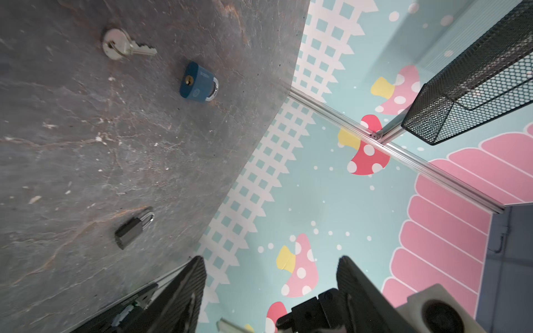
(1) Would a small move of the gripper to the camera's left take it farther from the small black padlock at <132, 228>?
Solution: no
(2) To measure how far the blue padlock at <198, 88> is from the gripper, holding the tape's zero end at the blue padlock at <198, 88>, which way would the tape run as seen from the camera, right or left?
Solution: right
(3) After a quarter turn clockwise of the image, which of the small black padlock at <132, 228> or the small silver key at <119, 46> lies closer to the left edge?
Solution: the small black padlock
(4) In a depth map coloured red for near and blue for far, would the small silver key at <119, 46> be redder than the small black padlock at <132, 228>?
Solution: yes
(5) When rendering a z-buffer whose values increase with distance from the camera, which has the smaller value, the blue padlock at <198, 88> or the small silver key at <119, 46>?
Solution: the small silver key
